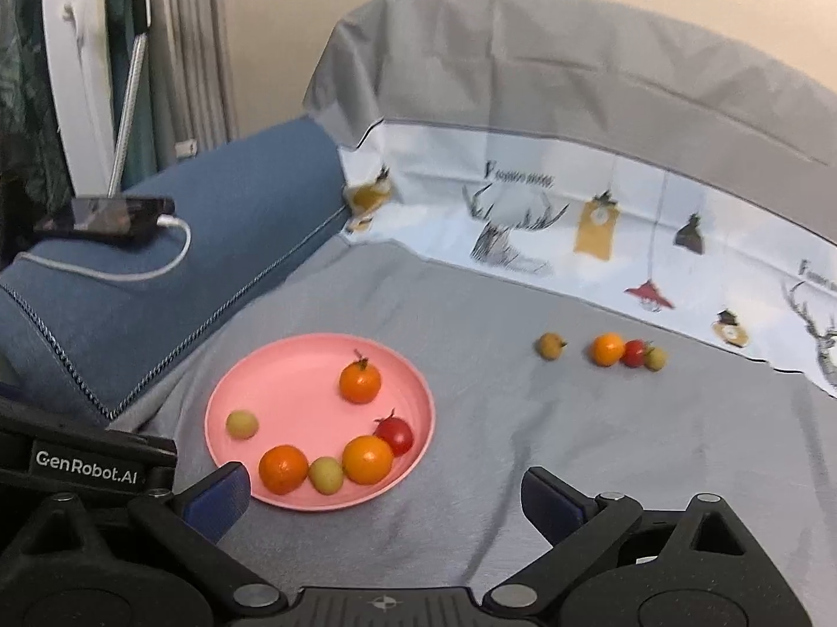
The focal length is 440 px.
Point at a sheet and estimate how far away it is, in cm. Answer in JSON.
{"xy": [595, 442], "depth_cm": 37.0}
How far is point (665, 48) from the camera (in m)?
0.44
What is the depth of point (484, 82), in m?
0.58
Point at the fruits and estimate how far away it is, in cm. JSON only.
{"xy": [366, 458], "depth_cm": 32.6}
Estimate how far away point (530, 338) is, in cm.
48.7
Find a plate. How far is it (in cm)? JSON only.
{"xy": [297, 355], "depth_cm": 43.5}
